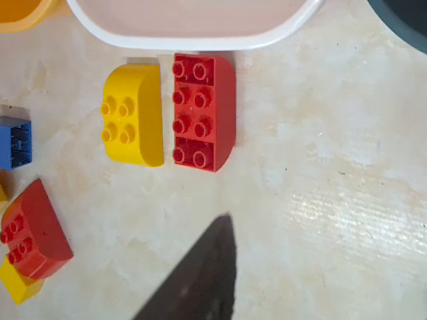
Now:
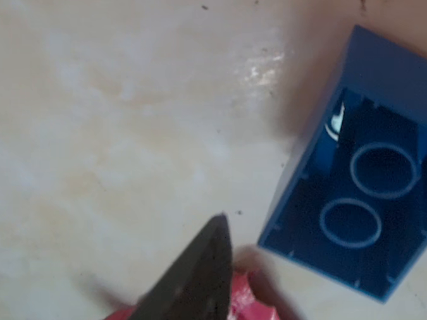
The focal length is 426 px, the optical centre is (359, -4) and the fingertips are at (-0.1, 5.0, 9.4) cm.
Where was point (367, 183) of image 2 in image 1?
out of view
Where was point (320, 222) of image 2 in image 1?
out of view
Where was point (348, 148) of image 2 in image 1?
out of view
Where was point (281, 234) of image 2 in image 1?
out of view
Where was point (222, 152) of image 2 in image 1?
[397, 297]
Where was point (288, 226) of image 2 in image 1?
out of view
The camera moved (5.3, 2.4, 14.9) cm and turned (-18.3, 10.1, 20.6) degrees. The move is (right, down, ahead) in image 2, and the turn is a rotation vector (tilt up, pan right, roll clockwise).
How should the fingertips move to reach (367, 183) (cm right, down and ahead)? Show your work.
Match in image 1: out of view, so can't triangulate
Depth: about 8.3 cm
Right of the camera: about 0.1 cm
Down from the camera: about 3.4 cm
From the fingertips = (right, down, depth) - fingertips = (0.1, 3.4, 8.3) - (-0.1, 5.0, 9.4) = (0.2, -1.6, -1.1) cm
Would closing now pinch that exact spot? no
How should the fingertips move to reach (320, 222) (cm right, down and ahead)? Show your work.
Match in image 1: out of view, so can't triangulate
Depth: about 8.8 cm
Right of the camera: about -0.8 cm
Down from the camera: about 4.4 cm
From the fingertips = (right, down, depth) - fingertips = (-0.8, 4.4, 8.8) - (-0.1, 5.0, 9.4) = (-0.7, -0.6, -0.6) cm
Would closing now pinch that exact spot? yes
